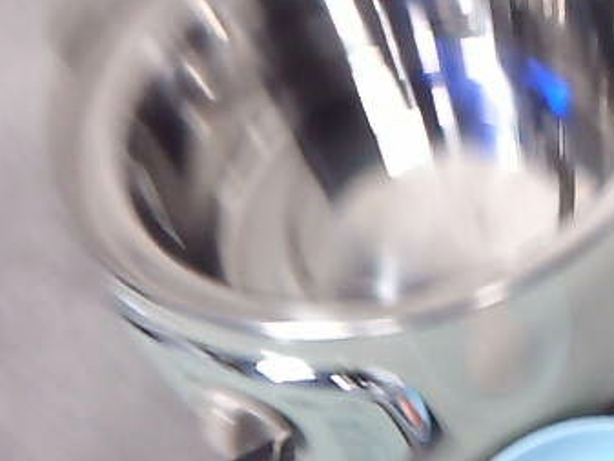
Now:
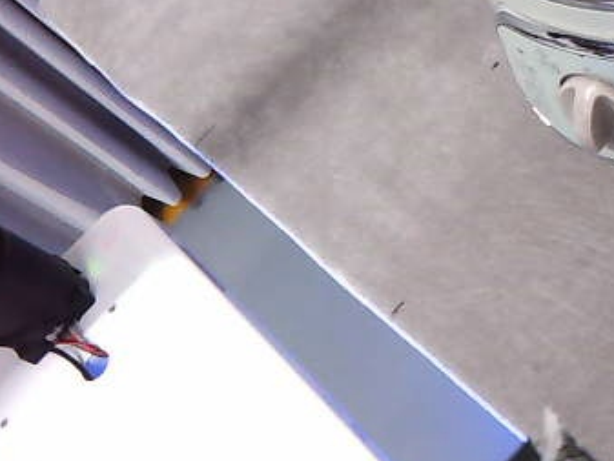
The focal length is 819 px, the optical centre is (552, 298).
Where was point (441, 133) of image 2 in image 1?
[73, 388]
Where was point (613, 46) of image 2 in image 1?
[253, 361]
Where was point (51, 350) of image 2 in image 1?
out of view
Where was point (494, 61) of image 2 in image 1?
hidden
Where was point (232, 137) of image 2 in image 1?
out of view
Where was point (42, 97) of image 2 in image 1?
out of view
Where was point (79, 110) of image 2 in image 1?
out of view
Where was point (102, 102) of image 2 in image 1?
out of view
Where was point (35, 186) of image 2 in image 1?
out of view
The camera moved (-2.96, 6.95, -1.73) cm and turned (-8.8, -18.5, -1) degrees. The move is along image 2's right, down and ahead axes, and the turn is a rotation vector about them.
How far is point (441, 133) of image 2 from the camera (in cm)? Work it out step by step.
Same point in image 1: (73, 388)
Lens distortion: small
Corrected for the turn = (73, 388) rotated by (8.8, 18.5, 1) degrees = (382, 252)
Shift in y = 252 - 133 = 119 px
Pixels from centre = 252 - 298 = -46 px
Depth = (focal length * move down - pixels from centre * move ahead) / shift = (819 * 6.95 - (-46) * (-1.73)) / 119 = (5692.05 - 79.58) / 119 = 5612.47 / 119 = 47.2 cm
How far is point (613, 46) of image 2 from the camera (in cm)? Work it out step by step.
Same point in image 1: (253, 361)
Lens distortion: small
Corrected for the turn = (253, 361) rotated by (8.8, 18.5, 1) degrees = (530, 231)
Shift in y = 231 - 46 = 185 px
Pixels from centre = 231 - 298 = -67 px
Depth = (focal length * move down - pixels from centre * move ahead) / shift = (819 * 6.95 - (-67) * (-1.73)) / 185 = (5692.05 - 115.91) / 185 = 5576.14 / 185 = 30.1 cm
